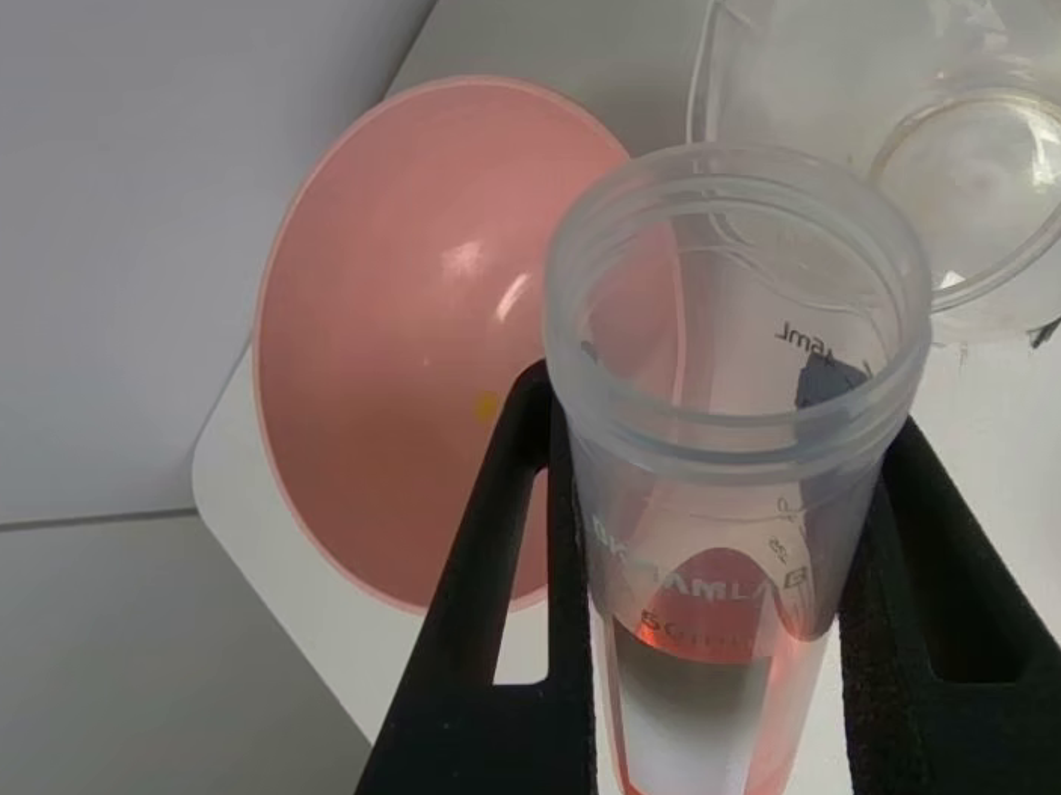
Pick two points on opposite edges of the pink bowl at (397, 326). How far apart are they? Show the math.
Actual span ≈ 14.4 cm
Edges: (303, 526), (508, 80)
Span in the image = √((508 − 303)² + (526 − 80)²) = 491 px
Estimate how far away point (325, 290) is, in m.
0.32
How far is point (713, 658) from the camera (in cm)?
11.0
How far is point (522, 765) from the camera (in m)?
0.07
